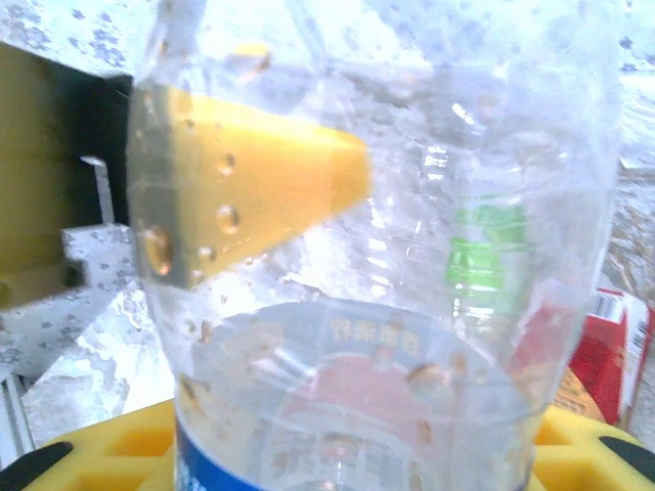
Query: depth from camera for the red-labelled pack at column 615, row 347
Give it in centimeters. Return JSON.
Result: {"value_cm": 22.4}
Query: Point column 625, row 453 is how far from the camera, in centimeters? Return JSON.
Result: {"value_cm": 5.8}
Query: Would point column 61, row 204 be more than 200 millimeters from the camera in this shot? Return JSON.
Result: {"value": false}
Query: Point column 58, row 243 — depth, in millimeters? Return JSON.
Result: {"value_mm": 111}
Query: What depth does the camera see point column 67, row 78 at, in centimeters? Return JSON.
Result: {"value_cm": 10.4}
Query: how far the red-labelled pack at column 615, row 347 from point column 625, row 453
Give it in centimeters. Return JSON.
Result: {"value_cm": 20.5}
